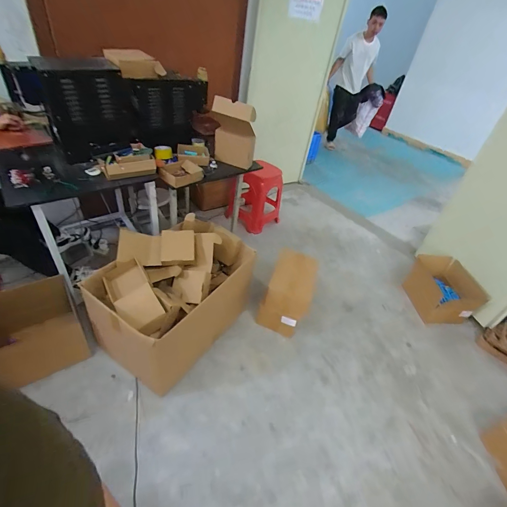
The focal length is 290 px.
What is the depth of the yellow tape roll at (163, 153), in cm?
155.5
